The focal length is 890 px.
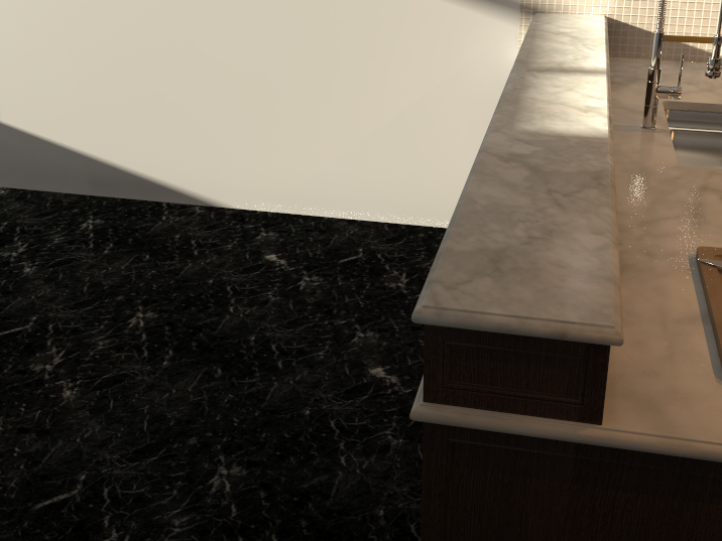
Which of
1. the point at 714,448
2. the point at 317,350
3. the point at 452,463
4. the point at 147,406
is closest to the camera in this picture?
the point at 714,448

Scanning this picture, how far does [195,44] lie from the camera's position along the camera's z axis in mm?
4366

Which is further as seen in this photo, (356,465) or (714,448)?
(356,465)

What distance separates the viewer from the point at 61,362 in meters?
3.36

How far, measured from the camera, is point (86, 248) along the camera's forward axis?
168 inches

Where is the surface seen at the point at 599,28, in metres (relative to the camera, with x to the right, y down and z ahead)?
(0.98, -0.99, 3.55)

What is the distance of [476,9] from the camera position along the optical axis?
13.0 ft

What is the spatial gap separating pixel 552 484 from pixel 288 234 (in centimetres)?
299

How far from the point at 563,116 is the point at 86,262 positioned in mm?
2535

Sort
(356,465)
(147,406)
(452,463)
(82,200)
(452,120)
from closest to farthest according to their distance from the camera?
(452,463), (356,465), (147,406), (452,120), (82,200)

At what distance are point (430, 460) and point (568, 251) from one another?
443 mm

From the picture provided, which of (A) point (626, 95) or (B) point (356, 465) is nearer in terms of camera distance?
(B) point (356, 465)

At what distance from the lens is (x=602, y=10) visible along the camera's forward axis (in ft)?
12.5

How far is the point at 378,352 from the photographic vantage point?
3400 millimetres

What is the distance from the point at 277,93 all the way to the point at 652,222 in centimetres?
257

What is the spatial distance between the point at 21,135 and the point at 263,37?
1532 mm

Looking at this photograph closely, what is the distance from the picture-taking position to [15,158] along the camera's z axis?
4.91 metres

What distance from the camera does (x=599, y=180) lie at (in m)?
1.93

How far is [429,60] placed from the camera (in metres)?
4.11

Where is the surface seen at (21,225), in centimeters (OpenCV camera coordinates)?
(-170, -23, 453)

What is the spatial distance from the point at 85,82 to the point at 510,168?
10.6 ft

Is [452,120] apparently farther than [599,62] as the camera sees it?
Yes

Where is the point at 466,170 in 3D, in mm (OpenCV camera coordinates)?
(514, -486, 4301)
